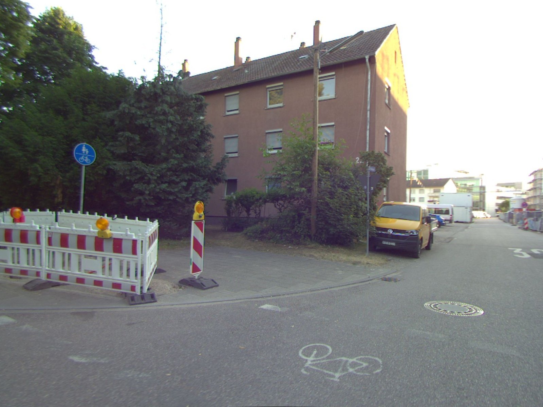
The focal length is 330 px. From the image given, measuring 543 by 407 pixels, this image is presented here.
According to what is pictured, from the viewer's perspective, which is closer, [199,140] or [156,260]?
[156,260]

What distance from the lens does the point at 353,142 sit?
18.0 meters

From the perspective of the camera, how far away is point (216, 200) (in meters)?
23.1

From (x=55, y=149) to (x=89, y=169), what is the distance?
1.66 m

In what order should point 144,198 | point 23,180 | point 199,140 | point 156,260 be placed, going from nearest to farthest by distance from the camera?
point 156,260
point 144,198
point 23,180
point 199,140

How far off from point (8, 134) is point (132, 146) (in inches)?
151

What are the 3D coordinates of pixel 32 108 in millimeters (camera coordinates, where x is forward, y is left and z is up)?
(12440, 8709, 3329)

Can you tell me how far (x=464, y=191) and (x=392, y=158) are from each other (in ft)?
187

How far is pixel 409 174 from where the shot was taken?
4823 centimetres

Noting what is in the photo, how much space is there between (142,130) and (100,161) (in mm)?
1954

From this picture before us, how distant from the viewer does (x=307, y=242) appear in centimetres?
1255

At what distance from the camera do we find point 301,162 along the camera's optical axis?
13441 mm

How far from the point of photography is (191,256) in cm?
675

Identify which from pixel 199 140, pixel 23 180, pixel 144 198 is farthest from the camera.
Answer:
pixel 199 140

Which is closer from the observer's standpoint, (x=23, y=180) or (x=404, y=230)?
(x=404, y=230)

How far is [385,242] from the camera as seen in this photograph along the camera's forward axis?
1174cm

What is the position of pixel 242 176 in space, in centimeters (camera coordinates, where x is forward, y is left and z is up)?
(2192, 186, 169)

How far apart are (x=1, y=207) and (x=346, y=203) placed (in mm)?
13107

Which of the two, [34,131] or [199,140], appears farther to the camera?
[199,140]

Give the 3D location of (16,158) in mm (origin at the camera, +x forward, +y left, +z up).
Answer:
(11048, 8241, 1387)

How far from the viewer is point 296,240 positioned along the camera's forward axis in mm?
13007

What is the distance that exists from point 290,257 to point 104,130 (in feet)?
27.0

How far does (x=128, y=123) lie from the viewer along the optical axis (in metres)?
13.4
